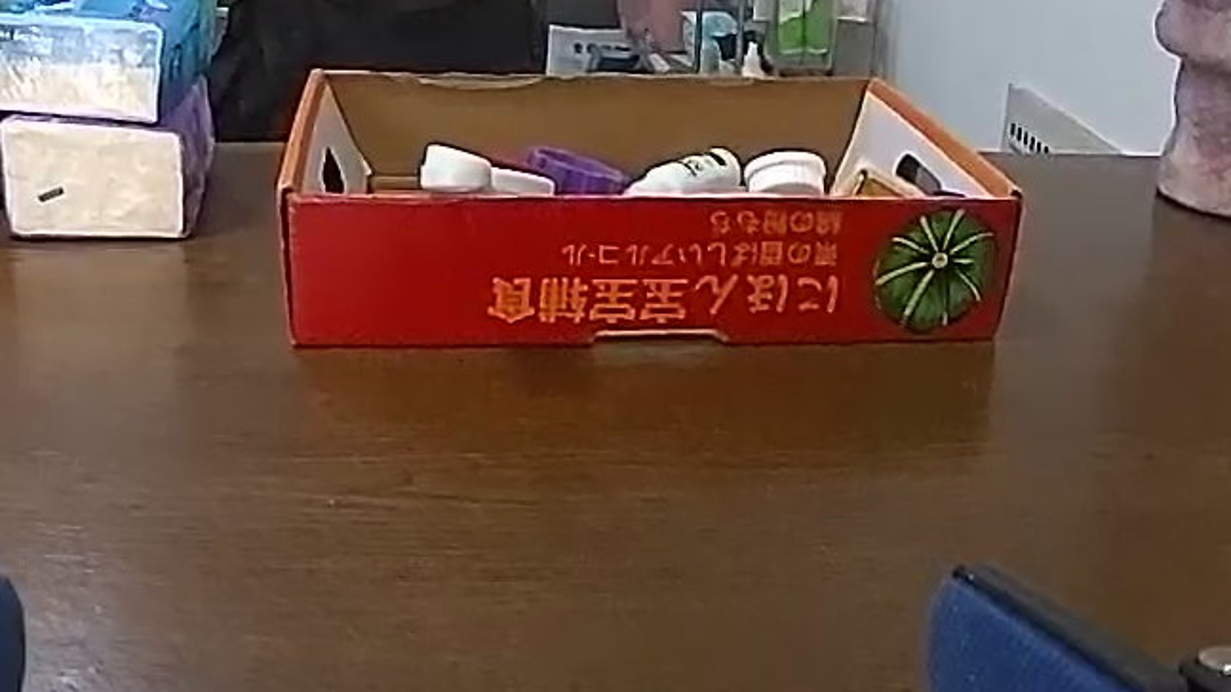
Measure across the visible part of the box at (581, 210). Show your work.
Real size: about 32.3 cm
Endpoints: (282, 210), (1020, 210)
Apparent size = 1020 - 282 = 738 px
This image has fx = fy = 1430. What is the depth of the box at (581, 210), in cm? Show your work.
Depth = focal length * real size / apparent size = 1430 * 32.3 / 738 = 62.6 cm
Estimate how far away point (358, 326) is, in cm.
60.9
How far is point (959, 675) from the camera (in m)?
0.13
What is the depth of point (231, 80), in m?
2.05
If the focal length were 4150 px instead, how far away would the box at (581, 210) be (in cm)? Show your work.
Depth = focal length * real size / apparent size = 4150 * 32.3 / 738 = 181.6 cm
